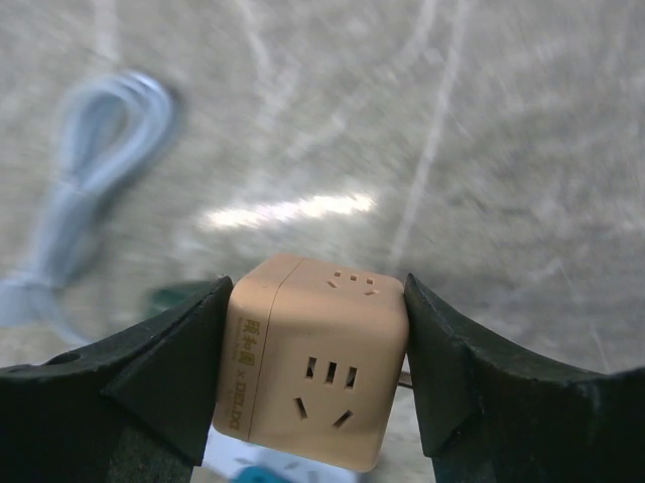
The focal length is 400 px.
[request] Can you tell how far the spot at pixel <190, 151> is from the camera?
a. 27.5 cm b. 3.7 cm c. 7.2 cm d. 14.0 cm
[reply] a. 27.5 cm
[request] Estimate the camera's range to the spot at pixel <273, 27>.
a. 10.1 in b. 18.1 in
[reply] a. 10.1 in
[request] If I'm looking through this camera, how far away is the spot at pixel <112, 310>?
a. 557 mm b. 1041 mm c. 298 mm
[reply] c. 298 mm
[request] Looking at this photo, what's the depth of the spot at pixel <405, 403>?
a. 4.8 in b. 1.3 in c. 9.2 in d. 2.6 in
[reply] c. 9.2 in
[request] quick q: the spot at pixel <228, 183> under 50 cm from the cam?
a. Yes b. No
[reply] a. Yes
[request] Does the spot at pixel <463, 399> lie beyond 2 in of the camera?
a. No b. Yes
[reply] b. Yes
